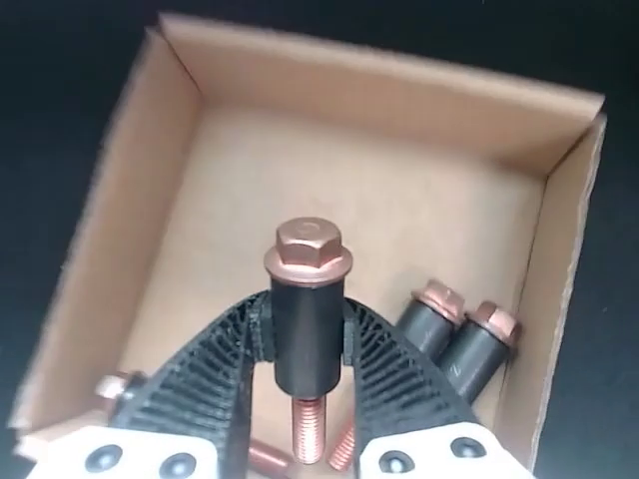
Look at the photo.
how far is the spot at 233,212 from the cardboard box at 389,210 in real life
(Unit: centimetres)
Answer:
7.0 centimetres
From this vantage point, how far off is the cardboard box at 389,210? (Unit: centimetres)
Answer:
19.3 centimetres
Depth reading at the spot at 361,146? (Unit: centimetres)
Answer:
20.3 centimetres
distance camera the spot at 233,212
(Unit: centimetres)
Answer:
20.6 centimetres
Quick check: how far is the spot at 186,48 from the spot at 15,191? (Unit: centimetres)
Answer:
12.0 centimetres
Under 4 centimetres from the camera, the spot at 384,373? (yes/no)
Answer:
No
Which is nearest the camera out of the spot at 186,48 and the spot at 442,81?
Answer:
The spot at 442,81
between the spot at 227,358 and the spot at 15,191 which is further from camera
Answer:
The spot at 15,191
